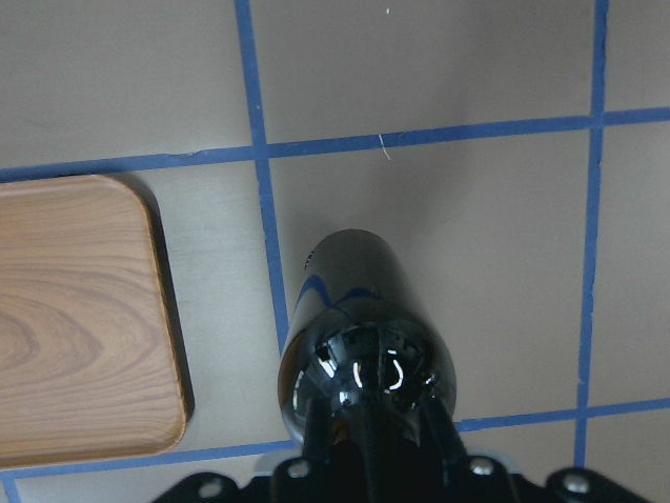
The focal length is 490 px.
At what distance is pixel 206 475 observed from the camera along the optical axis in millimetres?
108

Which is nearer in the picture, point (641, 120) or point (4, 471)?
point (641, 120)

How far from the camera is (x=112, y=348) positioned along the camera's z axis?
0.372 m

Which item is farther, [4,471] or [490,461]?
[4,471]

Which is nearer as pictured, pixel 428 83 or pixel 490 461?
pixel 490 461

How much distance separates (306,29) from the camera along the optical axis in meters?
0.323

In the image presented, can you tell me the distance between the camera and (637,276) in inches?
14.87

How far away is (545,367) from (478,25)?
267 mm

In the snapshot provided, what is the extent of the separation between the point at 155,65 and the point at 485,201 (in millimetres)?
249

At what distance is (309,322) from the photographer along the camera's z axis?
210mm

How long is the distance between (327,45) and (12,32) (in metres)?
0.206

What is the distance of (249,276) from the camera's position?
1.197ft

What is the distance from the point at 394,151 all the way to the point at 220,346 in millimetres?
199

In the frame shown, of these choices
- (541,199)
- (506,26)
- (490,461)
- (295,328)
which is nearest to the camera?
(490,461)

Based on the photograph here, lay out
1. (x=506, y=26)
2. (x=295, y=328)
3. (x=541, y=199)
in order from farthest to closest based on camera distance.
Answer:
(x=541, y=199) → (x=506, y=26) → (x=295, y=328)

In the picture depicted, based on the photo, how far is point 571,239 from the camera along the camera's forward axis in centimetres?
36.7

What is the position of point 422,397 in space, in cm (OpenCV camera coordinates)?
(3.3, 5.5, 18.5)

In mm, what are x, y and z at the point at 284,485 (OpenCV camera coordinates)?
(-11, 52, 108)

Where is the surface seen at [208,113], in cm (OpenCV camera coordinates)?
(-8.7, -9.5, 33.4)

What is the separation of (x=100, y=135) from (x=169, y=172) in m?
0.052

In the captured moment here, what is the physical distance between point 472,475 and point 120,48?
1.081ft

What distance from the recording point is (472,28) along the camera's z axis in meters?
0.327

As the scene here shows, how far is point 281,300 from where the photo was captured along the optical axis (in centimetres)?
37.1
